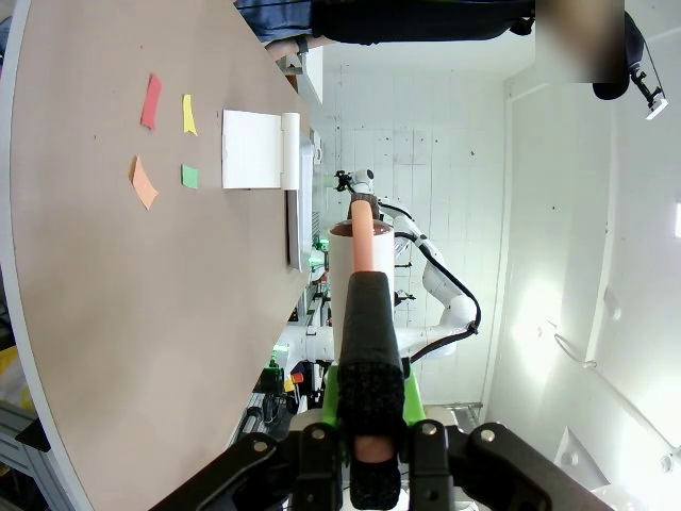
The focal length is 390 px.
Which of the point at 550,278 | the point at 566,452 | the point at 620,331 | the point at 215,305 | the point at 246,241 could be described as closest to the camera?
the point at 215,305

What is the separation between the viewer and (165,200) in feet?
1.067

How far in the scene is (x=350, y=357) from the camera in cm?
11.4

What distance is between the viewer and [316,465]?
8.5cm

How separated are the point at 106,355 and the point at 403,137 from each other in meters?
3.941

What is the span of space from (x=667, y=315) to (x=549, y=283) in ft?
4.622

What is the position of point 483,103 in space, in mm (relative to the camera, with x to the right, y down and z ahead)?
(1526, -1675, 3688)

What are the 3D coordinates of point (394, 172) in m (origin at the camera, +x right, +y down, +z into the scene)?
(0.561, -0.916, 3.912)

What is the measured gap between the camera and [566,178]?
2581 mm

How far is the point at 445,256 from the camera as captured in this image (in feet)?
13.166

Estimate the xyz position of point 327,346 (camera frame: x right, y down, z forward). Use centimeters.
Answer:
(-4.1, 26.8, 119.6)

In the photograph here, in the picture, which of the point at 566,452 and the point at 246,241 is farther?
the point at 566,452

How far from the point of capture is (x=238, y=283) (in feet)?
1.811

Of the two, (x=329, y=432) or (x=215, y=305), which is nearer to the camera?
(x=329, y=432)

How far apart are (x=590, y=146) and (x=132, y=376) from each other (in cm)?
284.8

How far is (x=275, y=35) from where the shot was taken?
75.2 centimetres

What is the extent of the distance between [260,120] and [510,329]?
381.8cm

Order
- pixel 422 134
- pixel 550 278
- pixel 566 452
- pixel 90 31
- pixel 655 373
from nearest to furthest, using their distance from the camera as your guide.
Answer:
1. pixel 90 31
2. pixel 655 373
3. pixel 566 452
4. pixel 550 278
5. pixel 422 134

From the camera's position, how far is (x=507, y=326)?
3.771 meters

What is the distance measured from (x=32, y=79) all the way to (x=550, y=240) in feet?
10.938

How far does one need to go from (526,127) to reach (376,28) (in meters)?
3.175

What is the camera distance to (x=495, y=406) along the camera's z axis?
3.856 metres

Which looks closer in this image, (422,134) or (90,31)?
(90,31)
